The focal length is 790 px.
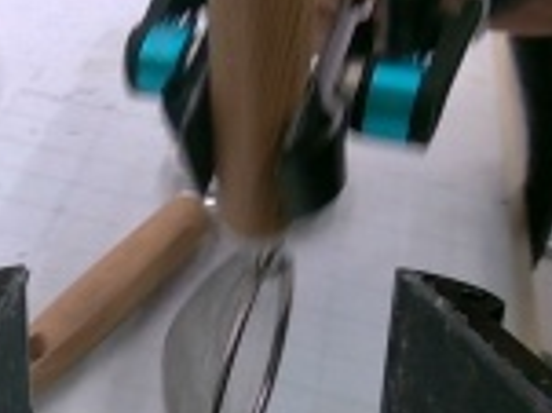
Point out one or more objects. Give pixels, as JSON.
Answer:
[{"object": "strainer", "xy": [235, 356]}]

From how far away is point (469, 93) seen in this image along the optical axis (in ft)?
1.522

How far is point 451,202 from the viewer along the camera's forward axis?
38.7 cm

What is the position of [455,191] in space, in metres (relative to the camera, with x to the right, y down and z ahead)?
(0.081, -0.006, 0.394)

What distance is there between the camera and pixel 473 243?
0.369 meters

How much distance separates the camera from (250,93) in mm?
149

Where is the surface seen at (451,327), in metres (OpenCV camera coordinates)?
(0.019, 0.014, 0.094)

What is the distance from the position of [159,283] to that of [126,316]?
0.027m

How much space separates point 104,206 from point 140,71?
176 millimetres

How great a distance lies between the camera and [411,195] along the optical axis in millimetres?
386

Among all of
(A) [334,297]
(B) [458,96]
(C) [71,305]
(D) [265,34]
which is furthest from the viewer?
(B) [458,96]

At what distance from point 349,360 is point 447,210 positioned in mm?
109

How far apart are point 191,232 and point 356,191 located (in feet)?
0.319

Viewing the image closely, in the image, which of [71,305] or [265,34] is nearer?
[265,34]

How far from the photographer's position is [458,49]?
0.164 meters

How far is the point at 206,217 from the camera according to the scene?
1.051 ft

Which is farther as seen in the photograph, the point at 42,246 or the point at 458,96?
the point at 458,96

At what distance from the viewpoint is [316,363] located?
0.298 metres
